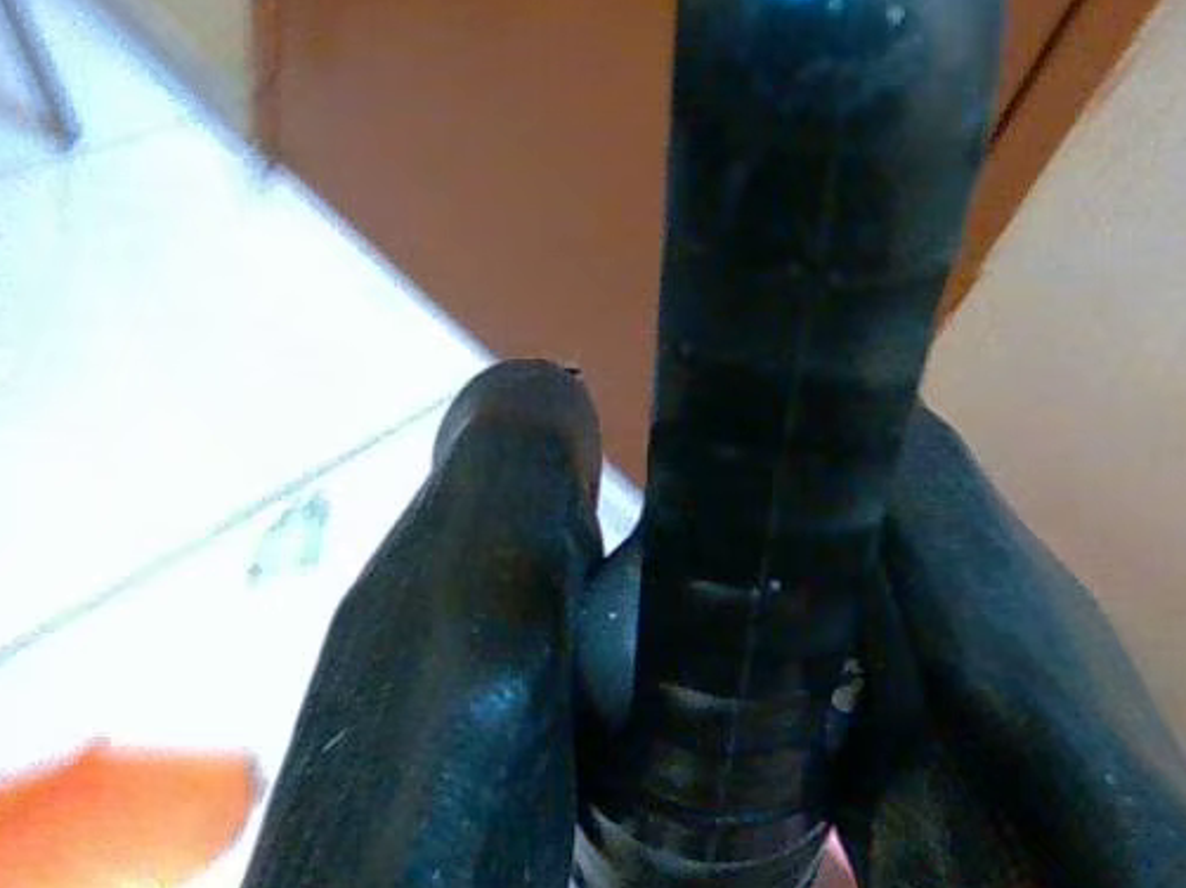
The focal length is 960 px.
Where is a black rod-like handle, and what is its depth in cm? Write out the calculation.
Position in the image: (792, 456)
Edge pixels: (656, 347), (919, 377)
Size in the image = √((919 - 656)² + (377 - 347)²) = 265 px
True size ≈ 1.6 cm
Depth = focal length × true size / size in the image = 960 × 1.6 / 265 = 5.8 cm
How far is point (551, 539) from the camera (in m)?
0.066
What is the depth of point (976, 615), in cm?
6.1
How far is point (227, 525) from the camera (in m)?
0.817
